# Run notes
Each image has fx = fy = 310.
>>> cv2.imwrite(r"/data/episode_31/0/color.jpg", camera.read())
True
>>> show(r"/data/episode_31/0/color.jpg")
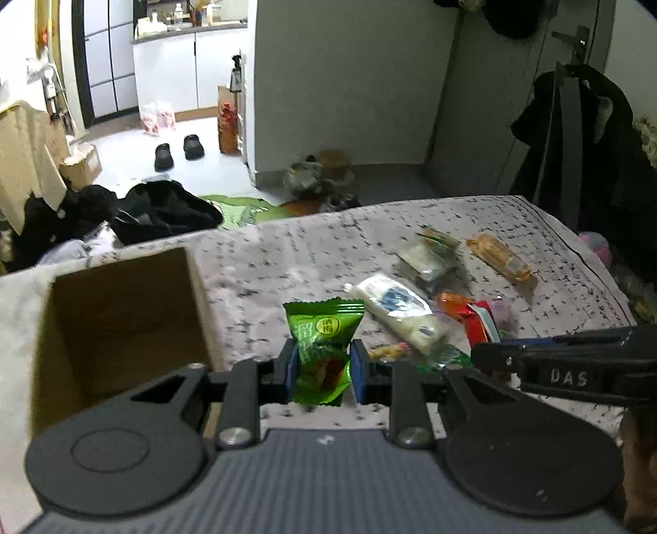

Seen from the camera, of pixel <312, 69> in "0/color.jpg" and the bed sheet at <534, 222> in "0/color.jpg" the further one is pixel <312, 69> in "0/color.jpg".
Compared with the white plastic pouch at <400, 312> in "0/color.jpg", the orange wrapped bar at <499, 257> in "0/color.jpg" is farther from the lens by 7.6 centimetres.
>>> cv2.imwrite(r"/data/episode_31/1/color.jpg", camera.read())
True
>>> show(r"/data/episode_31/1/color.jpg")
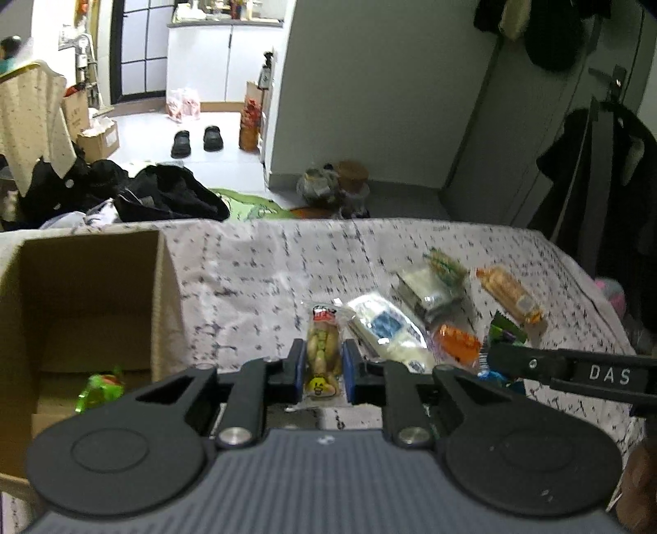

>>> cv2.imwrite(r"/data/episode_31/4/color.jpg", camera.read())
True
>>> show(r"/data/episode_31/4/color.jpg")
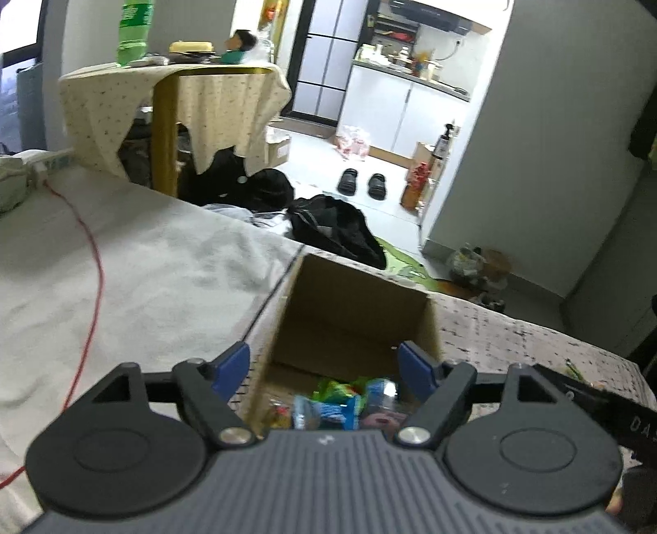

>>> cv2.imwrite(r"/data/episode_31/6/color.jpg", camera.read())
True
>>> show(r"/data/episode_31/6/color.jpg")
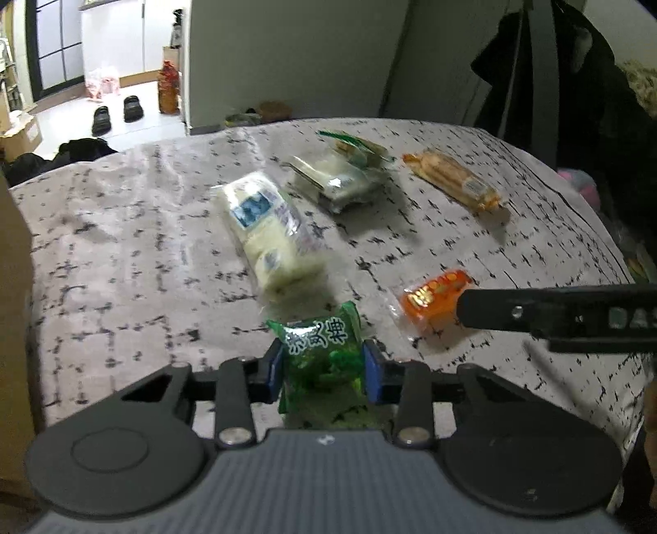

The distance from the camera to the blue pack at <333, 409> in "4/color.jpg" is 25.3 centimetres.
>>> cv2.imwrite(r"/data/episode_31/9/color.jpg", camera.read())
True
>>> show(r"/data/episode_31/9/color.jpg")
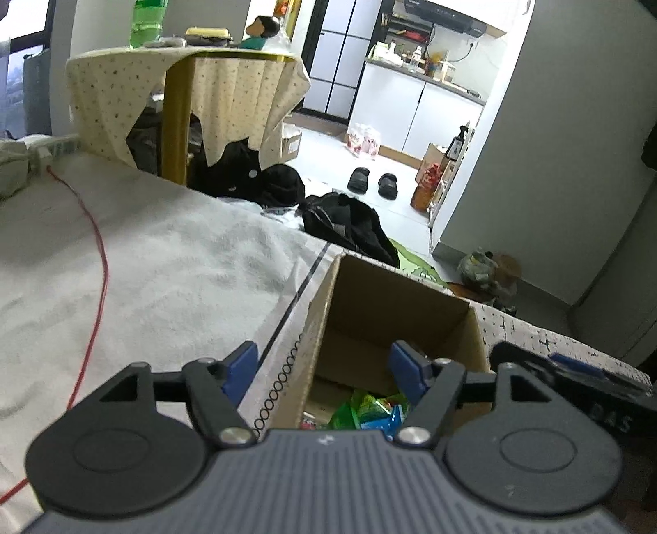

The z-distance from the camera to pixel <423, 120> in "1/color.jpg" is 124.5 centimetres.
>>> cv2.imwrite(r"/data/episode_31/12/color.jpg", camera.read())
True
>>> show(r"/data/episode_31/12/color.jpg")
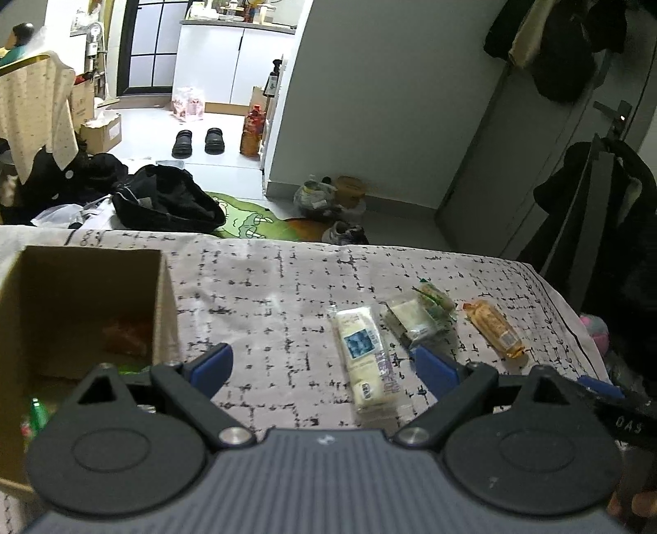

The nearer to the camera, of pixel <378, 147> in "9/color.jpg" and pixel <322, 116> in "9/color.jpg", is pixel <378, 147> in "9/color.jpg".
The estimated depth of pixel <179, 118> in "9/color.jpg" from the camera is 64.4 centimetres.
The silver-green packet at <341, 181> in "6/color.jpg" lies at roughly 23.7 centimetres from the camera.
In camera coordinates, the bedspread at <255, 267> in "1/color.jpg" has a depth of 34.3 centimetres.
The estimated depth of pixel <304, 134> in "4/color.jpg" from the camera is 253.5 centimetres.
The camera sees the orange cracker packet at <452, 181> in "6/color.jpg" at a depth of 27.3 centimetres.
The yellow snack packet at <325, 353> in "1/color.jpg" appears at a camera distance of 14.3 centimetres.
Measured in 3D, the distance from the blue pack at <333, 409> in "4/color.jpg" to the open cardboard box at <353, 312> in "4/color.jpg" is 12.6 centimetres.
